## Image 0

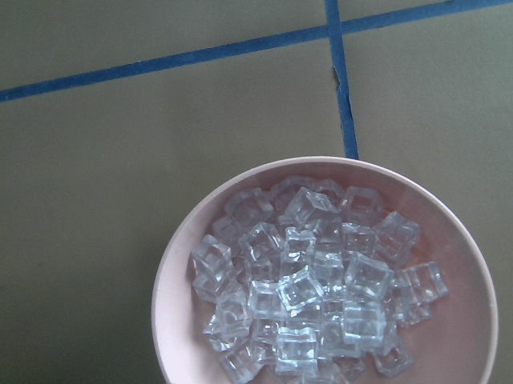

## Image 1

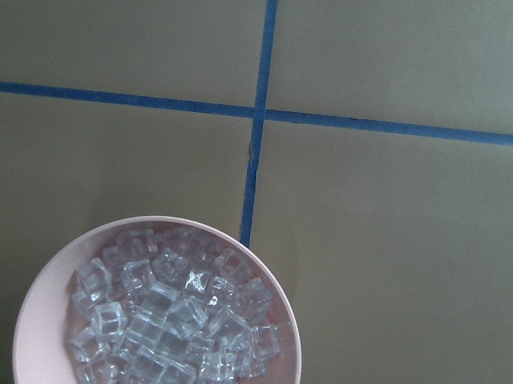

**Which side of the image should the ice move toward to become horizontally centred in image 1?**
right

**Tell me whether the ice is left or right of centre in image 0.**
right

